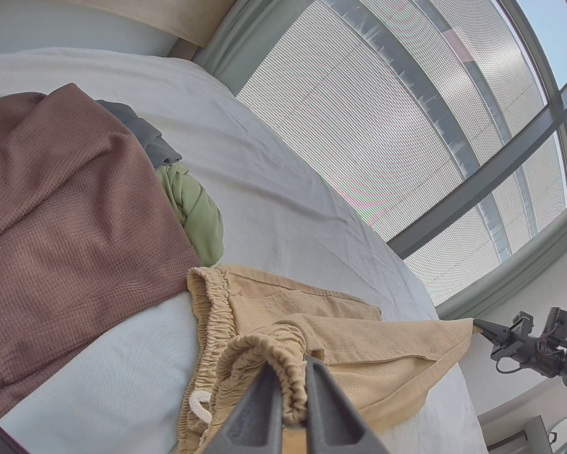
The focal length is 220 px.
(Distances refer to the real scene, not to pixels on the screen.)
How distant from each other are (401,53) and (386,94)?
231 mm

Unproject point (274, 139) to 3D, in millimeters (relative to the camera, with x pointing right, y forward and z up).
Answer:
(-38, 930, 373)

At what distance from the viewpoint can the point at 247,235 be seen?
34.0cm

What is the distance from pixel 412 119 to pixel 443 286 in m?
1.25

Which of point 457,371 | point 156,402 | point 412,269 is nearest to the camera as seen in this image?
point 156,402

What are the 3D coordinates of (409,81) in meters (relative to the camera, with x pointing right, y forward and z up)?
(0.637, 0.948, 0.759)

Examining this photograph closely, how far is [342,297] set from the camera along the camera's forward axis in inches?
15.78

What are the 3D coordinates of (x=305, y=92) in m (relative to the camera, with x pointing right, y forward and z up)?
(0.106, 1.027, 0.674)

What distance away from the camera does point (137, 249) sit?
0.15 metres

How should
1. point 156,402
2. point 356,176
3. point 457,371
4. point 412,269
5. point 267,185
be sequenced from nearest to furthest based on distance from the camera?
point 156,402
point 267,185
point 457,371
point 356,176
point 412,269

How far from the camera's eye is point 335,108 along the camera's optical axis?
105.6cm

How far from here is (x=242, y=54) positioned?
0.85 m

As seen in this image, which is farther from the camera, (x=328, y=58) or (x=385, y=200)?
(x=385, y=200)

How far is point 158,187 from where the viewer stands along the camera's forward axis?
0.633 ft

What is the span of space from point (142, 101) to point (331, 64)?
951 millimetres

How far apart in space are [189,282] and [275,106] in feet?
3.64

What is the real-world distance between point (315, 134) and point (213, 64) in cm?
60.2

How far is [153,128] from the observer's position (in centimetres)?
24.1

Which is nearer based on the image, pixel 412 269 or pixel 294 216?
pixel 294 216

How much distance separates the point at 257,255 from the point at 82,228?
230mm

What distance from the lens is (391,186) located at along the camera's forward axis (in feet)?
4.10

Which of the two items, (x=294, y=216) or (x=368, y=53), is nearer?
(x=294, y=216)

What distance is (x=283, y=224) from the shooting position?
0.44 meters
